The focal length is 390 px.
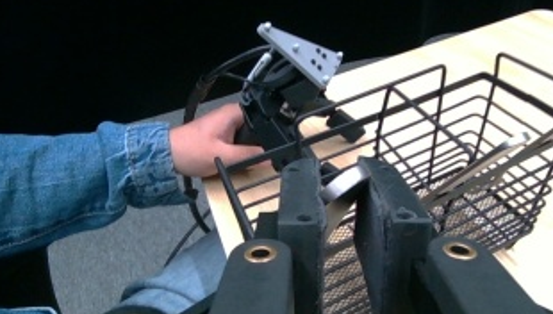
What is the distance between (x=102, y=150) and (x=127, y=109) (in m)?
1.109

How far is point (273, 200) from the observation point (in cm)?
38.2

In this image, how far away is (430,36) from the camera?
1.493 meters

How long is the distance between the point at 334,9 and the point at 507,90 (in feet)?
3.929

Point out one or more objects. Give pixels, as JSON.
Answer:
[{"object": "metal utensil", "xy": [339, 188]}]

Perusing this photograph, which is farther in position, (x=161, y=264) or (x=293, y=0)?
(x=293, y=0)

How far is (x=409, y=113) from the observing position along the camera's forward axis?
0.456m

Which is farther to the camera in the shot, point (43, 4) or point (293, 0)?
point (293, 0)

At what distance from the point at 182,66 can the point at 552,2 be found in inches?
54.50

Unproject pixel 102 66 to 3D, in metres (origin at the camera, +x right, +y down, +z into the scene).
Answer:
(-0.559, -0.291, 1.297)

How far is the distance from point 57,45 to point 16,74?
6.22 inches

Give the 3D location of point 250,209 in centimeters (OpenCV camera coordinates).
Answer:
(-2.4, 5.1, 37.5)

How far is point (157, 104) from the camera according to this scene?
1432 mm

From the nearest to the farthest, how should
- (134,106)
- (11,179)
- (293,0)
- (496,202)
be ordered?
(496,202)
(11,179)
(293,0)
(134,106)

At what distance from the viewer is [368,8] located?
1.372 metres

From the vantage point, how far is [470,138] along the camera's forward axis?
15.67 inches

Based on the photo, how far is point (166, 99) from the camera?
1.427m

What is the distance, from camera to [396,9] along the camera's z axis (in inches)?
54.99
